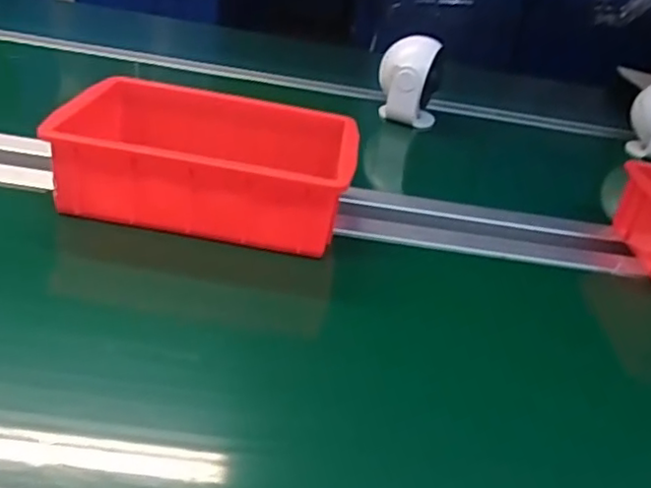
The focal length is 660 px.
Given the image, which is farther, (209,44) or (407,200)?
(209,44)

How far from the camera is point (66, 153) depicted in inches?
24.26

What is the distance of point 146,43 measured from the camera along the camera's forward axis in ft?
8.47

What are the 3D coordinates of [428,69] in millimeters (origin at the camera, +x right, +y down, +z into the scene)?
(165, -279, 1044)

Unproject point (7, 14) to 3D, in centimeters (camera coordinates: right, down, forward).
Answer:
(-121.2, -87.6, 249.8)

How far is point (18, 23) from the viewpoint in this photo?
8.280 feet

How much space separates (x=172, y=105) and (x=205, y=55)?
73.63 inches

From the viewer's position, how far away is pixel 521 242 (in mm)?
770

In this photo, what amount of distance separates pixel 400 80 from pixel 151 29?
1.79m

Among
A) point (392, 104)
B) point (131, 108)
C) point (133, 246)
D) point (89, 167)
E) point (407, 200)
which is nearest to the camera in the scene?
point (89, 167)

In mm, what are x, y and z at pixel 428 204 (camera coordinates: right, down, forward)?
(135, -52, 855)

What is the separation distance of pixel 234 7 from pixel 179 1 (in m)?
0.21

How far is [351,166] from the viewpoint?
65.6 centimetres

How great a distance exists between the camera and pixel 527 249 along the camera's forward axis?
756 mm

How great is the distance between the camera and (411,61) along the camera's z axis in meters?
1.06

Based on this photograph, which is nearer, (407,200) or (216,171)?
(216,171)

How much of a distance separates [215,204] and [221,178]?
2.7 cm

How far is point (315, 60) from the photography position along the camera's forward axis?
242.1 cm

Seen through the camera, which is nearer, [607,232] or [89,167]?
[89,167]

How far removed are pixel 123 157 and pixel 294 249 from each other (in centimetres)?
18.4

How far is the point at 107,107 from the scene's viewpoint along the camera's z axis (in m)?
0.79

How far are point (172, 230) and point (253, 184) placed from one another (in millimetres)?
99

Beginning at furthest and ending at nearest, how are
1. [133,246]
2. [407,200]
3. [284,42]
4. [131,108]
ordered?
[284,42], [407,200], [131,108], [133,246]
